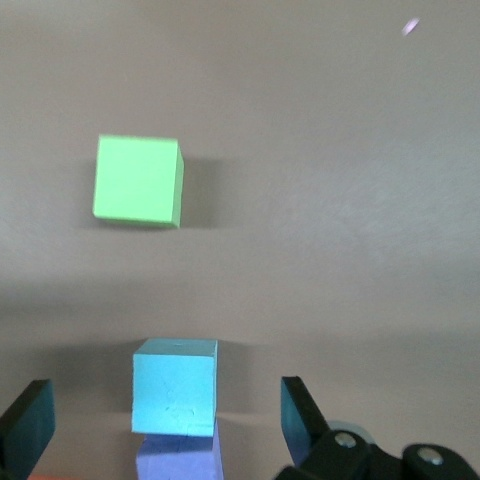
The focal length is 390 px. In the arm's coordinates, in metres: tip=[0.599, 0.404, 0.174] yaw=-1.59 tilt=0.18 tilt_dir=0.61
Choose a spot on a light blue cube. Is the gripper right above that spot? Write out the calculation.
Light blue cube: pixel (175, 369)
Going straight down, the gripper lands at: (202, 314)
Offset right in the picture: about -0.015 m
Offset up in the picture: about -0.030 m
Picture right, in the arm's axes = (cos(yaw), sin(yaw)) = (cos(-1.59), sin(-1.59)) = (-0.019, -1.000)
Picture up, in the arm's axes = (-sin(yaw), cos(yaw)) = (1.000, -0.019)
Move = offset right * picture right + offset up * picture up = -0.015 * (-0.019, -1.000) + (-0.030) * (1.000, -0.019) = (-0.030, 0.016) m
Goal = tip + move = (0.599, 0.404) + (-0.030, 0.016) = (0.569, 0.420) m
Length of the move = sqrt((-0.030)^2 + 0.016^2) = 0.034 m
Lined up (within 0.02 m)? 0.034 >= 0.02, so no
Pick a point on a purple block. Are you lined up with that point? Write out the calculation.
Purple block: pixel (166, 457)
Going straight down, the gripper lands at: (202, 314)
Offset right in the picture: about -0.023 m
Offset up in the picture: about -0.095 m
Picture right, in the arm's axes = (cos(yaw), sin(yaw)) = (cos(-1.59), sin(-1.59)) = (-0.019, -1.000)
Picture up, in the arm's axes = (-sin(yaw), cos(yaw)) = (1.000, -0.019)
Move = offset right * picture right + offset up * picture up = -0.023 * (-0.019, -1.000) + (-0.095) * (1.000, -0.019) = (-0.095, 0.025) m
Goal = tip + move = (0.599, 0.404) + (-0.095, 0.025) = (0.504, 0.429) m
Length of the move = sqrt((-0.095)^2 + 0.025^2) = 0.098 m
Lined up (within 0.02 m)? 0.098 >= 0.02, so no
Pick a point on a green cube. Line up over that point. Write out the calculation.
Green cube: pixel (139, 170)
Going straight down, the gripper lands at: (202, 314)
Offset right in the picture: about -0.041 m
Offset up in the picture: about 0.117 m
Picture right, in the arm's axes = (cos(yaw), sin(yaw)) = (cos(-1.59), sin(-1.59)) = (-0.019, -1.000)
Picture up, in the arm's axes = (-sin(yaw), cos(yaw)) = (1.000, -0.019)
Move = offset right * picture right + offset up * picture up = -0.041 * (-0.019, -1.000) + 0.117 * (1.000, -0.019) = (0.118, 0.039) m
Goal = tip + move = (0.599, 0.404) + (0.118, 0.039) = (0.717, 0.443) m
Length of the move = sqrt(0.118^2 + 0.039^2) = 0.124 m
Lined up before moving (within 0.02 m)? 0.124 >= 0.02, so no
